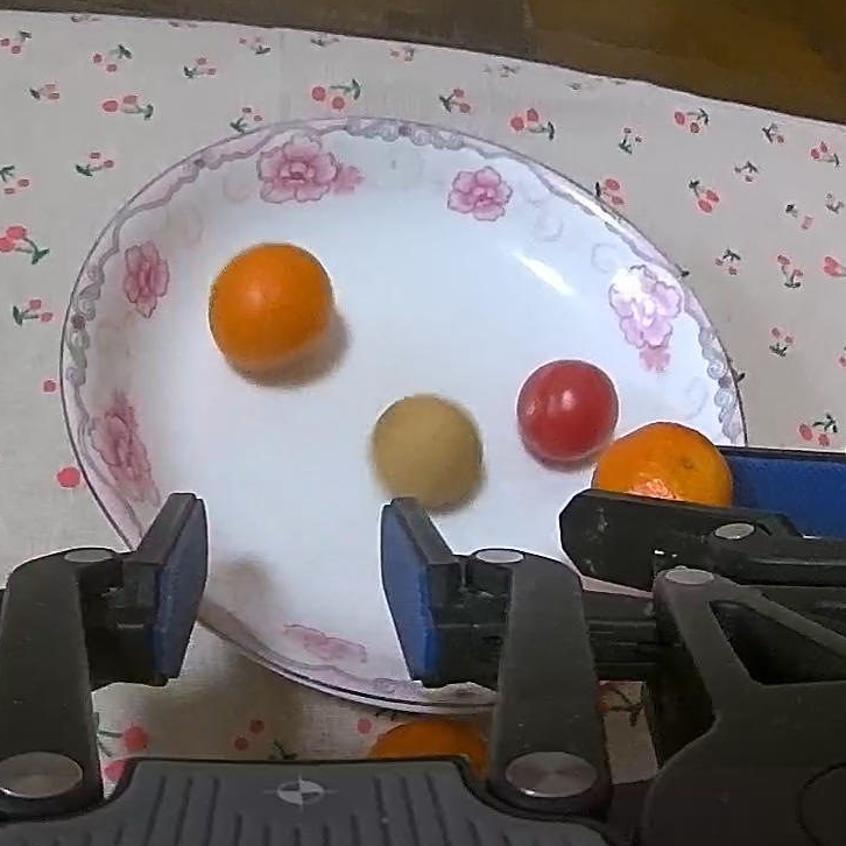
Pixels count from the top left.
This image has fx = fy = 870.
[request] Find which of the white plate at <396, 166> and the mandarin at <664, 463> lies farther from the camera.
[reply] the white plate
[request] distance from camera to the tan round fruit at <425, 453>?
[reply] approx. 0.216 m
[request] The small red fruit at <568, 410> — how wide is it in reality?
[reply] approx. 0.028 m
